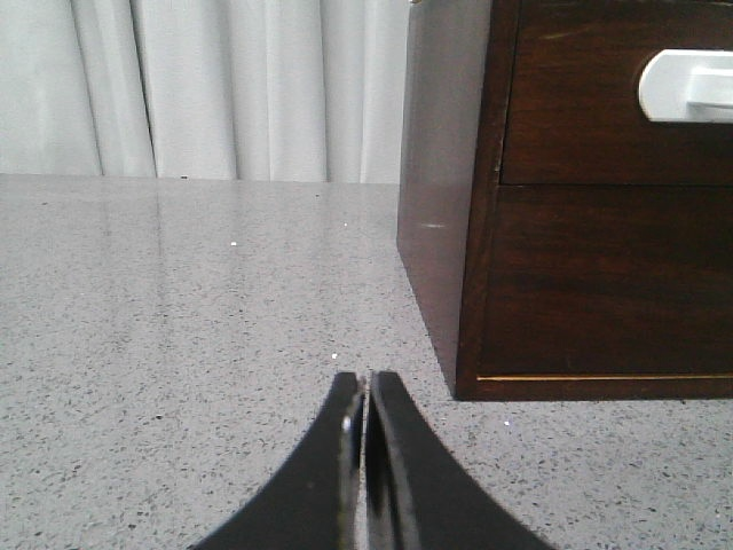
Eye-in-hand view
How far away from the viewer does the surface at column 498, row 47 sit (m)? roughly 0.240 metres
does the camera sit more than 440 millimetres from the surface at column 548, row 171 no
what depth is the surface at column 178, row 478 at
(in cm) roughly 24.2 centimetres
